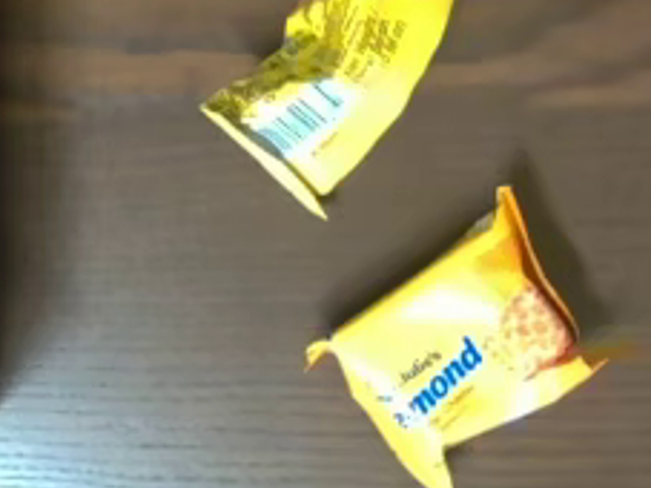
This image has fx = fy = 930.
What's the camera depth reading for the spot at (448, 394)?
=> It's 28.2 cm away.
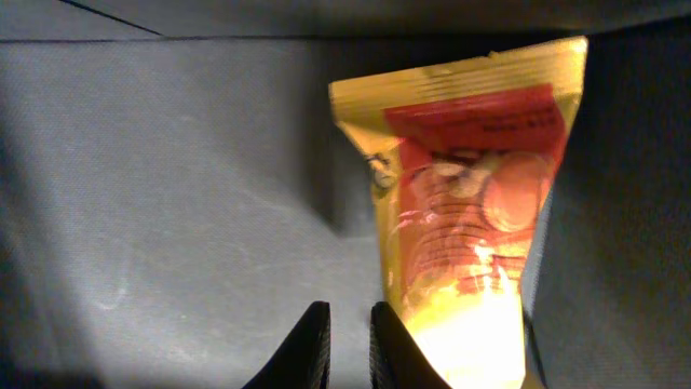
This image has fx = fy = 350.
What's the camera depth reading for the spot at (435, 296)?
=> It's 9.4 cm away.
